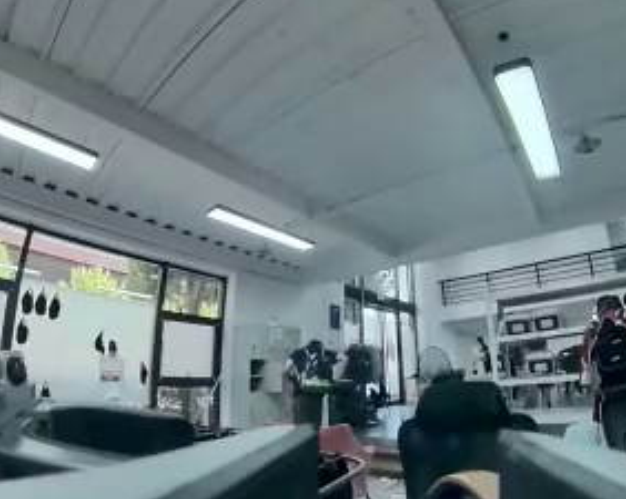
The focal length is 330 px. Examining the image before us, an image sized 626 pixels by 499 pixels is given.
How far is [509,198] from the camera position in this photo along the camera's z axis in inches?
118.25

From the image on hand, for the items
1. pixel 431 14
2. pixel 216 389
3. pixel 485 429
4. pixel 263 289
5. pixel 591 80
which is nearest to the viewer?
pixel 485 429

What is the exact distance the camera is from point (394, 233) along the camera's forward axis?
4067mm

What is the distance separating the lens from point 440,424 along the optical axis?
1051 mm

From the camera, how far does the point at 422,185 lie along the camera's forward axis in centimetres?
298.3

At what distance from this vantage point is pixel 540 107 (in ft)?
4.768

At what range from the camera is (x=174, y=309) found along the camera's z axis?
440.8cm

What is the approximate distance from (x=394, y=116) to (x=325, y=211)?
1.482 meters

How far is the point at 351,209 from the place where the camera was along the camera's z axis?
11.598 ft

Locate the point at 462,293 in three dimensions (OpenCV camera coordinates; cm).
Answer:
(254.5, 76.3, 532.0)

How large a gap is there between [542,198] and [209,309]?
4.451m

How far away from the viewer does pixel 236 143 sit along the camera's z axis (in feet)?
8.648

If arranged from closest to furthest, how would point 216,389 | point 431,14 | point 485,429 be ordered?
point 485,429 < point 431,14 < point 216,389

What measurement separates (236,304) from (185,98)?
10.371 ft

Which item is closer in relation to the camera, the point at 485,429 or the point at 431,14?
the point at 485,429

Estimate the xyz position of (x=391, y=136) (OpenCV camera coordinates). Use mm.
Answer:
(555, -850, 2389)

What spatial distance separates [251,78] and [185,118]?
652 millimetres

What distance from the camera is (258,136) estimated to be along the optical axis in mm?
2544

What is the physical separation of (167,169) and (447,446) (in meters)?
2.988

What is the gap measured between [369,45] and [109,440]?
1.986m

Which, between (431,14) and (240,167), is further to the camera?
(240,167)

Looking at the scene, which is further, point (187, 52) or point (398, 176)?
point (398, 176)

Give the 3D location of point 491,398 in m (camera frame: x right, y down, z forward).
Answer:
(0.597, 0.521, 0.976)
